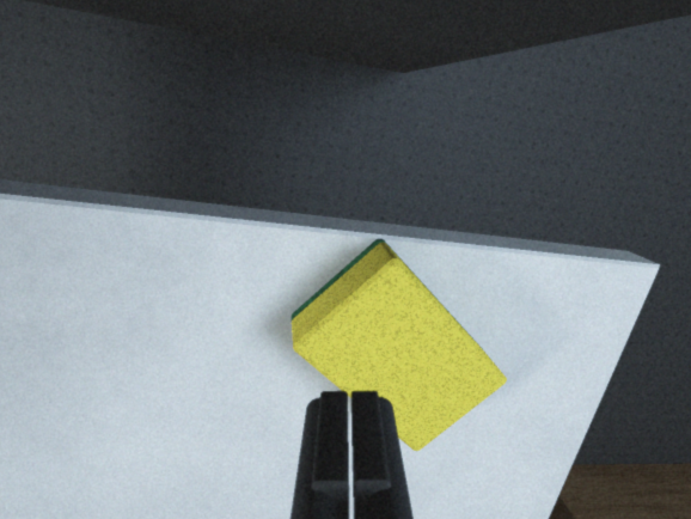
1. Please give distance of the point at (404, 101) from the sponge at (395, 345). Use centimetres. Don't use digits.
Seventy-nine centimetres.
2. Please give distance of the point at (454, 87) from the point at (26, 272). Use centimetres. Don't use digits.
Eighty-nine centimetres.
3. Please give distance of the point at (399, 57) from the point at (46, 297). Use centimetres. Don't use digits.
Sixty-two centimetres.
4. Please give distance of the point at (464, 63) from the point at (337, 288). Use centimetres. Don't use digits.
Eighty-four centimetres.
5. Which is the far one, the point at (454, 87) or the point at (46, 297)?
The point at (454, 87).
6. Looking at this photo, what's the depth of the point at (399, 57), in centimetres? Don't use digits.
Sixty-seven centimetres.
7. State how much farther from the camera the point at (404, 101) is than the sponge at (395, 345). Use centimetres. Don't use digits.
Sixty-eight centimetres.
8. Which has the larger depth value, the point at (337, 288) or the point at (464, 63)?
The point at (464, 63).
